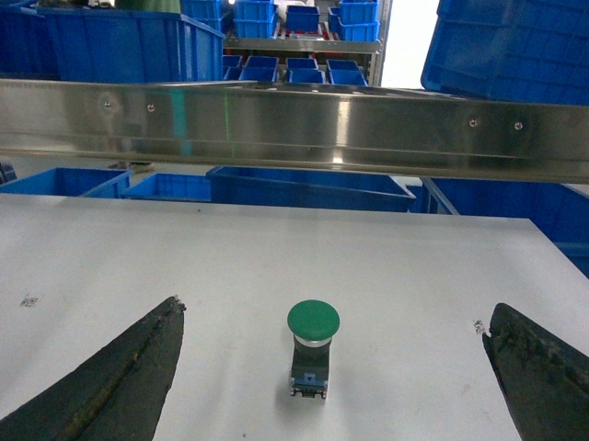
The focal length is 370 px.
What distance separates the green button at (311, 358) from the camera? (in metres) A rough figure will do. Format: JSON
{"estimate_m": 0.27}

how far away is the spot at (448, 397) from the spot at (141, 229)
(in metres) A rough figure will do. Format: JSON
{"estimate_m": 0.42}

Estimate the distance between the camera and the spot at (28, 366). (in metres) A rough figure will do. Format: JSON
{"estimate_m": 0.31}

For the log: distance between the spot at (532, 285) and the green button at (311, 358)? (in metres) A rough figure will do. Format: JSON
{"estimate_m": 0.32}

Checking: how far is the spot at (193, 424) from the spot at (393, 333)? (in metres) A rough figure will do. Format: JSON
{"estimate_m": 0.20}

